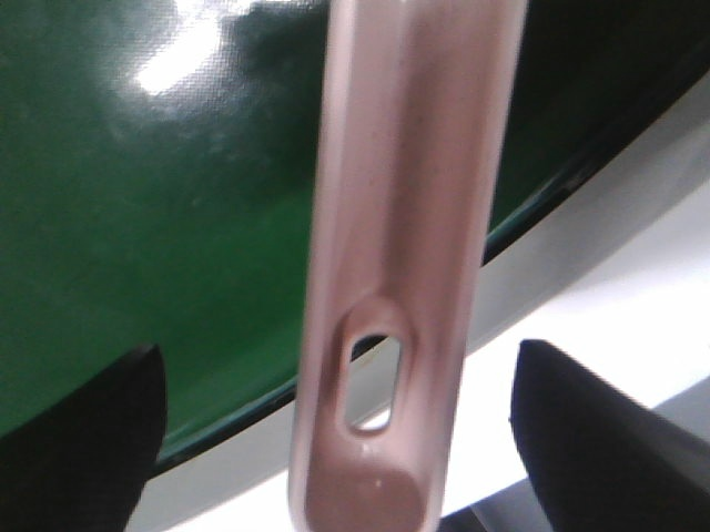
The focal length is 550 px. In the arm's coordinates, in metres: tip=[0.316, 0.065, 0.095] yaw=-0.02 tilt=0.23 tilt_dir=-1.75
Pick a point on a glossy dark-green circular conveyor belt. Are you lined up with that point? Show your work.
Glossy dark-green circular conveyor belt: at (159, 119)
Where the gripper would land: (340, 378)
Error right in the image ≈ -0.059 m
Error up in the image ≈ 0.027 m
Image right, in the arm's axes = (cos(yaw), sin(yaw)) = (cos(-0.02), sin(-0.02)) = (1.000, -0.020)
Image up, in the arm's axes = (-sin(yaw), cos(yaw)) = (0.020, 1.000)
Move = error right * image right + error up * image up = -0.059 * (1.000, -0.020) + 0.027 * (0.020, 1.000) = (-0.058, 0.028) m
Target = tip + move = (0.316, 0.065) + (-0.058, 0.028) = (0.258, 0.093) m
Distance to move = sqrt((-0.058)^2 + 0.028^2) = 0.064 m
Lined up (within 0.02 m)? 0.064 >= 0.02, so no
